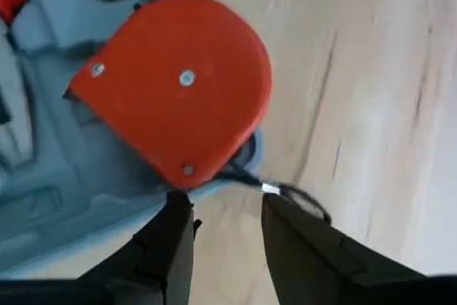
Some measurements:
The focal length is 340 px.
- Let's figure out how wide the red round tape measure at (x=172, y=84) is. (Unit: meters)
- The width of the red round tape measure at (x=172, y=84) is 0.056 m.
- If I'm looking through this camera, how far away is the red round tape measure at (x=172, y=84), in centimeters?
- The red round tape measure at (x=172, y=84) sits 10.9 cm from the camera.
